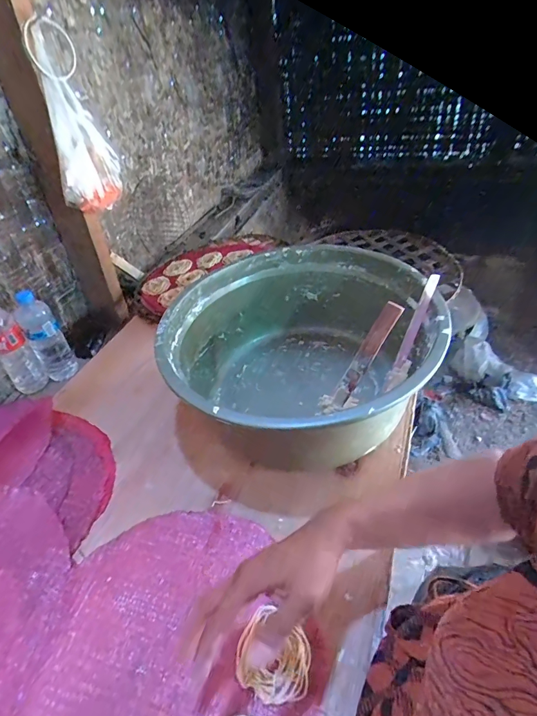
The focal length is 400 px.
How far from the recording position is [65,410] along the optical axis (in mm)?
739

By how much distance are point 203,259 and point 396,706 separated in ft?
3.32

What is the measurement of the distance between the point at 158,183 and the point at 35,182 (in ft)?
1.63

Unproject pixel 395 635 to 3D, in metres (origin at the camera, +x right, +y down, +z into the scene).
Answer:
(0.122, 0.267, 0.384)

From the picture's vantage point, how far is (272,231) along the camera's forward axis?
2.01m

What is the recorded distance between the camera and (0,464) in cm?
63.2

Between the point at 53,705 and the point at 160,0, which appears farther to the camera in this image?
the point at 160,0

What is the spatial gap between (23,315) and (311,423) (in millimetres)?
706

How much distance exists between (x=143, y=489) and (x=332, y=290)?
488 millimetres

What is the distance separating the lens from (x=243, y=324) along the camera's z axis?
0.80 meters

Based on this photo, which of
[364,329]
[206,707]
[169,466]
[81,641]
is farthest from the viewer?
[364,329]

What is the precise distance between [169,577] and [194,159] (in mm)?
1411

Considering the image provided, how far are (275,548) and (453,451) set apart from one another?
1554 millimetres

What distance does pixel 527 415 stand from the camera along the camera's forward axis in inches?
69.11

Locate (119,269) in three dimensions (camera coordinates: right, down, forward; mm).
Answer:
(-403, -239, 1078)

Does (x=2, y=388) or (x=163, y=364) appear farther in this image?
(x=2, y=388)

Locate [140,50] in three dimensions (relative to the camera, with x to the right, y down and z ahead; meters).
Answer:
(-0.374, -0.899, 1.167)

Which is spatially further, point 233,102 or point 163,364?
point 233,102

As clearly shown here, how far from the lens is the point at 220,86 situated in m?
1.62

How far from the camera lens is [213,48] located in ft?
5.24

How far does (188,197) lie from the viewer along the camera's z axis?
152.1cm

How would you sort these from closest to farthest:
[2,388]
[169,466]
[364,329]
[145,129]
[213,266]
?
[169,466], [364,329], [2,388], [213,266], [145,129]

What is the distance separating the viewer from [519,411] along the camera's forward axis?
1.77 meters
